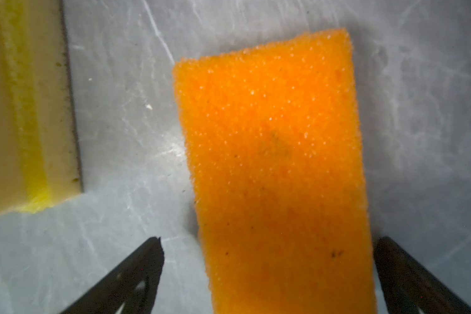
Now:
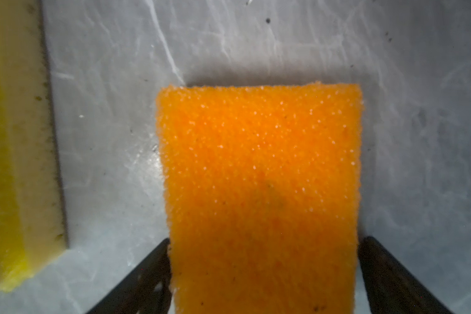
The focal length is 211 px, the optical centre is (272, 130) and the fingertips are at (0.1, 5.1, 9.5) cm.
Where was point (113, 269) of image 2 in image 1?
[116, 211]
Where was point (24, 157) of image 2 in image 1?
[47, 108]
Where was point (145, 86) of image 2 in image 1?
[135, 49]
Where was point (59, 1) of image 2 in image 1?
out of view
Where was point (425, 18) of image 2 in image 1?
out of view
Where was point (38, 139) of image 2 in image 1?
[57, 96]
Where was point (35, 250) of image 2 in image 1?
[55, 186]
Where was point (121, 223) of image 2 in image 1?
[121, 170]
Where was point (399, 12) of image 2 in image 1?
out of view
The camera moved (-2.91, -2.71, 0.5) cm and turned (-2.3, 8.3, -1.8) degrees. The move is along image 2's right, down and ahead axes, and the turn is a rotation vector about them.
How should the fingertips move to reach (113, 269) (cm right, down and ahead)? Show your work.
Same point in image 1: (116, 211)
Lens distortion: small
With the camera's turn undone = (116, 211) rotated by (2.3, -8.3, 1.8) degrees = (63, 205)
Parallax in y = 205 − 269 = -64 px
Pixels from centre = 205 − 130 = 75 px
Depth = (focal length × move down − pixels from centre × move ahead) ÷ parallax = (211 × (-2.71) − 75 × 0.5) ÷ (-64) = (-571.81 − 37.5) ÷ (-64) = -609.31 ÷ (-64) = 9.5 cm
Right of the camera ≈ -7.2 cm
Down from the camera ≈ 5.9 cm
Offset = (right, down, depth) − fingertips = (-7.2, 5.9, 9.5) − (0.1, 5.1, 9.5) = (-7.3, 0.8, 0.0) cm
Between the fingers? no
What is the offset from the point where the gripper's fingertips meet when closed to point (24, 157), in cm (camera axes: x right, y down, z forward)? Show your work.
Same point in image 1: (47, 108)
Lens distortion: small
With the camera's turn undone = (47, 108) rotated by (2.3, -8.3, 1.8) degrees = (-32, 85)
Parallax in y = 85 − 157 = -72 px
Pixels from centre = 85 − 130 = -45 px
Depth = (focal length × move down − pixels from centre × move ahead) ÷ parallax = (211 × (-2.71) − (-45) × 0.5) ÷ (-72) = (-571.81 − (-22.5)) ÷ (-72) = -549.31 ÷ (-72) = 7.6 cm
Right of the camera = (x − centre x) × depth ÷ focal length = (24 − 272) × 7.6 ÷ 211 = -8.9 cm
Down from the camera = (y − centre y) × depth ÷ focal length = (157 − 130) × 7.6 ÷ 211 = 1.0 cm
Offset = (right, down, depth) − fingertips = (-8.9, 1.0, 7.6) − (0.1, 5.1, 9.5) = (-9.0, -4.1, -1.9) cm
Between the fingers? no
